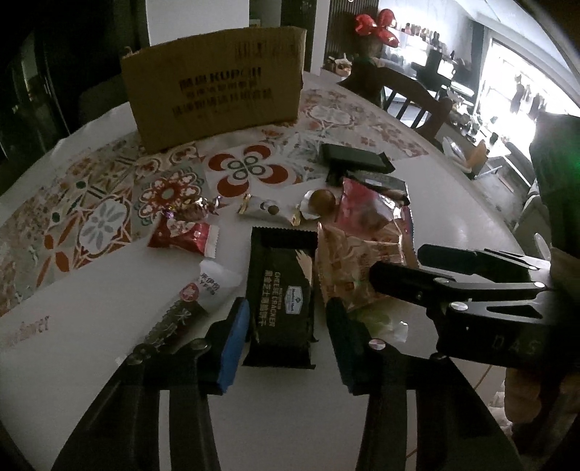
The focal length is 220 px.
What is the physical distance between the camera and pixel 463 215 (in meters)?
0.218

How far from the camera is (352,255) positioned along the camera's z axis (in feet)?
0.462

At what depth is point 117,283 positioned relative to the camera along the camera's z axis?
15.0 centimetres

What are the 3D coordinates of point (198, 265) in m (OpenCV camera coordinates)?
(-0.070, 0.015, 0.165)

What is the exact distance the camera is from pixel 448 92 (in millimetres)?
1182

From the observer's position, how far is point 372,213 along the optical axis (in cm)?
18.0

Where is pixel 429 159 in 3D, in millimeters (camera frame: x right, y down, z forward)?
(223, -135, 279)

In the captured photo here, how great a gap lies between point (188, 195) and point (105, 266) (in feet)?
0.364

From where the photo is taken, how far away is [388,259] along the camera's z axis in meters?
0.136

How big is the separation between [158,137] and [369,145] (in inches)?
11.33

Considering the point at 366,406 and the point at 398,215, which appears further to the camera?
the point at 398,215

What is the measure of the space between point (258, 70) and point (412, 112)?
3103mm

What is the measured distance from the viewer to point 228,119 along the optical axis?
0.847 feet

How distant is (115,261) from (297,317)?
172 millimetres

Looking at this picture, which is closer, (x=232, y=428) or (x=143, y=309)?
(x=232, y=428)

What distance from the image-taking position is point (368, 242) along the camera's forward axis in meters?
0.141

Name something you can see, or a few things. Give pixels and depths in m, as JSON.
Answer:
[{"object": "patterned runner", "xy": [109, 203], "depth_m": 0.201}, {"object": "cardboard box", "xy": [218, 94], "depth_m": 0.221}]
